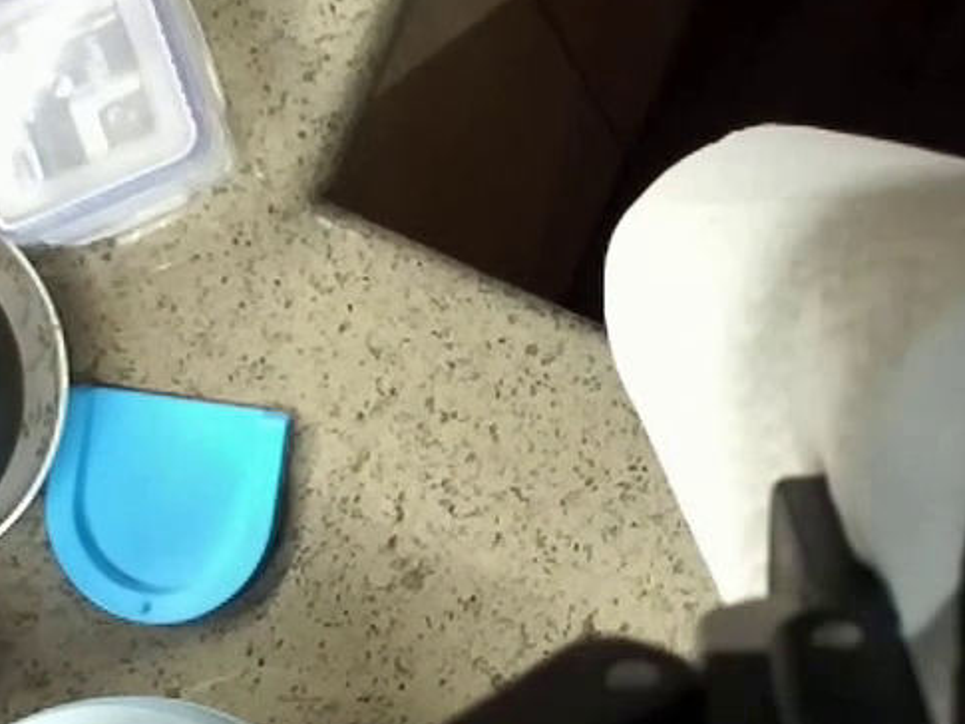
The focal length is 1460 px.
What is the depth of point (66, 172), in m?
0.616
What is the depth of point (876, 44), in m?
1.464
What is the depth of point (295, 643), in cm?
65.8
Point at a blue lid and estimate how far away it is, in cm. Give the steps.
Position in the image: (170, 462)
Opposite edges: (49, 493), (277, 526)
Apparent size = √((277 - 49)² + (526 - 493)²) = 230 px
Actual size ≈ 10.8 cm
Distance = focal length · actual size / apparent size = 1460 · 10.8 / 230 = 68.6 cm
